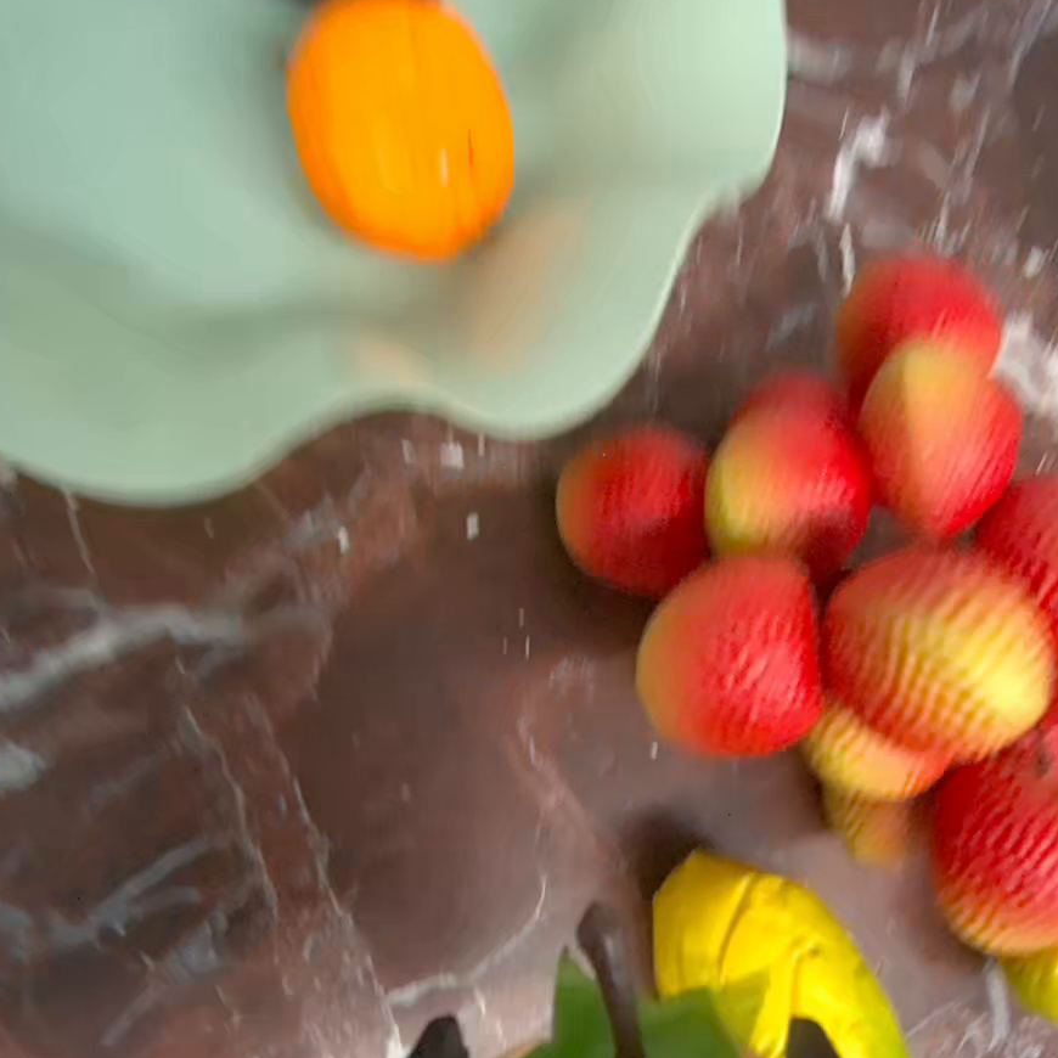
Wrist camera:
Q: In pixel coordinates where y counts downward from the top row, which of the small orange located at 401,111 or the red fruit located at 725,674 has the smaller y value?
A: The small orange.
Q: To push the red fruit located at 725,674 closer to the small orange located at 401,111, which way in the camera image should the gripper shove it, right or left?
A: Left.
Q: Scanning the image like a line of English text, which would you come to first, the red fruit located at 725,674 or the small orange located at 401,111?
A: The small orange.
